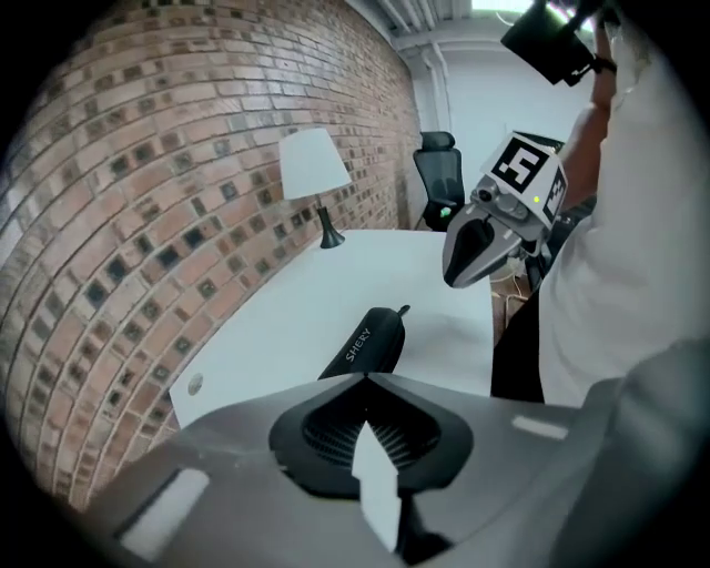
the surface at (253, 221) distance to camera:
0.423 m
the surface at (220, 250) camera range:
0.358 m
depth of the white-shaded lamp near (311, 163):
0.370 m
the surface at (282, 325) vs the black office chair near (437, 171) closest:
the surface at (282, 325)
